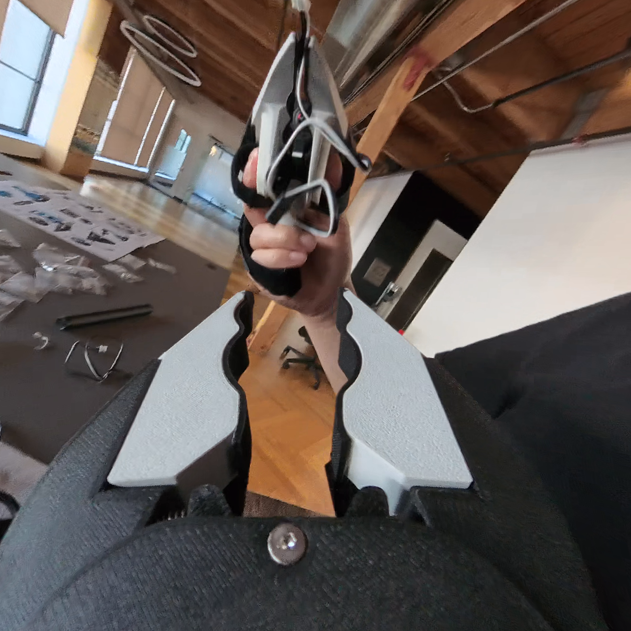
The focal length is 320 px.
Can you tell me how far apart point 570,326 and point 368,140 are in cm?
289.4

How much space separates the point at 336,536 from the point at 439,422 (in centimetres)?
3.7

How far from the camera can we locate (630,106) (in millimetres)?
2472

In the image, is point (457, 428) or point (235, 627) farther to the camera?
point (457, 428)

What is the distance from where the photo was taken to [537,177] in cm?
290.3

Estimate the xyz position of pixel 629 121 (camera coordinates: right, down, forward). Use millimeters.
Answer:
(2198, -1362, 2425)

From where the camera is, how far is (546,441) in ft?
0.777

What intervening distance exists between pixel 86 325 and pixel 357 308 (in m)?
0.419

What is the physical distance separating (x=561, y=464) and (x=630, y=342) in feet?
0.357

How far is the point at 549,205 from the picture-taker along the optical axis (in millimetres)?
2676

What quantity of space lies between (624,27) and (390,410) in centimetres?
352.8

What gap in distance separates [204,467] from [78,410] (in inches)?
11.74

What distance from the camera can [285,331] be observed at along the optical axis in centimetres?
441.8

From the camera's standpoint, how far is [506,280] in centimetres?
270.4

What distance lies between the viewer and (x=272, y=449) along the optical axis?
2.043 m

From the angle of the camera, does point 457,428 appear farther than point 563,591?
Yes

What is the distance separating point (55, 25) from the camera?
14.531ft

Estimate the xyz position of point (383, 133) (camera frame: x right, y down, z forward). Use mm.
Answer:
(556, -1534, 2767)

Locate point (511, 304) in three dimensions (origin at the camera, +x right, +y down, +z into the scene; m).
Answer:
(1.498, -0.078, 2.570)

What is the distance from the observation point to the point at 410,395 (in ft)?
0.270
